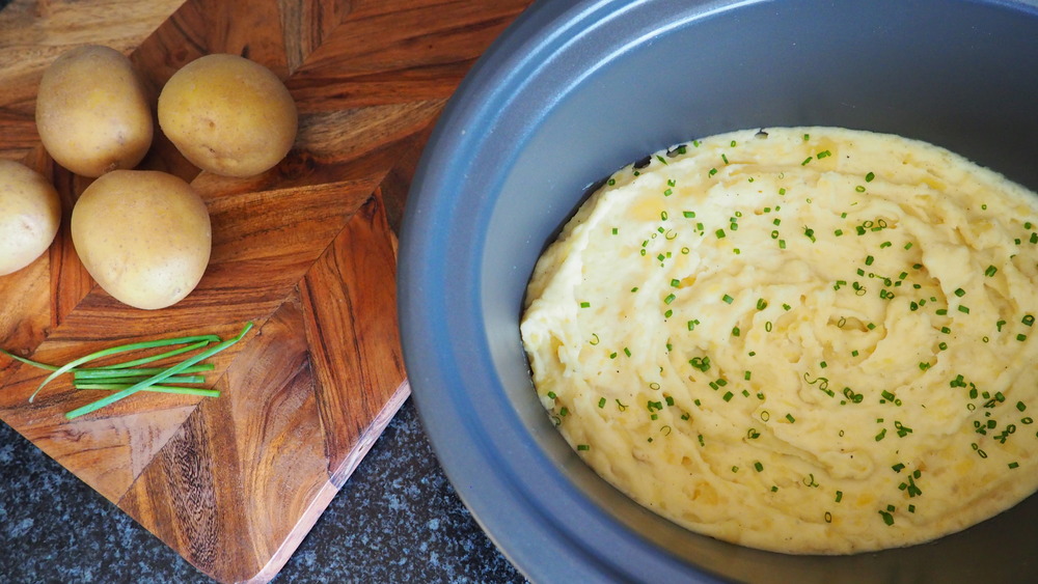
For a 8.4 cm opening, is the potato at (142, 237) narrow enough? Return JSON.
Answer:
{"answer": true}
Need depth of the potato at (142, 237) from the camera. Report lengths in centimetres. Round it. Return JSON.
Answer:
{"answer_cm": 56}
